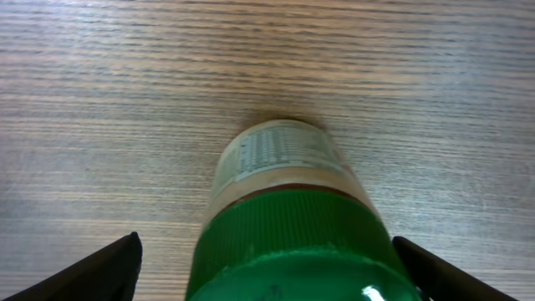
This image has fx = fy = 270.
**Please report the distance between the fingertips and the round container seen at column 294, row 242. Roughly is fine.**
It's 0.03 metres.

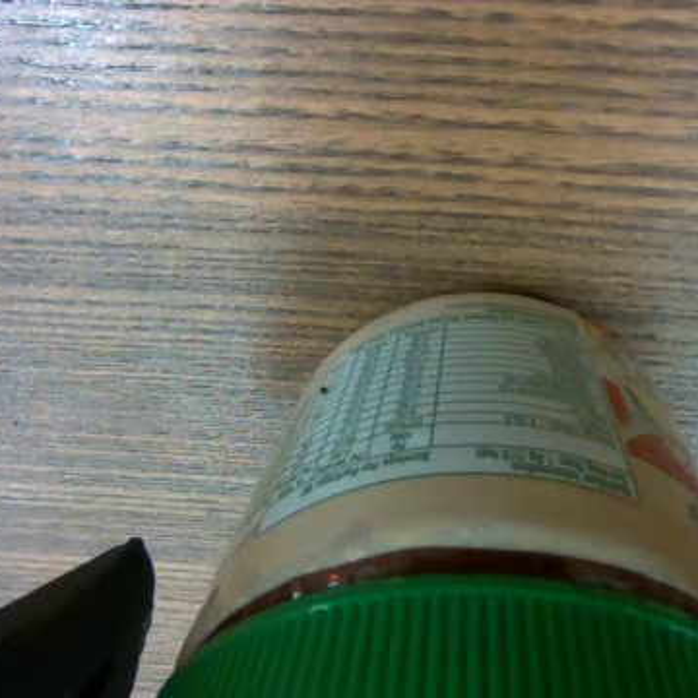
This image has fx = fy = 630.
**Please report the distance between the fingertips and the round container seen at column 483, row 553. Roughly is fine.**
It's 0.04 metres.

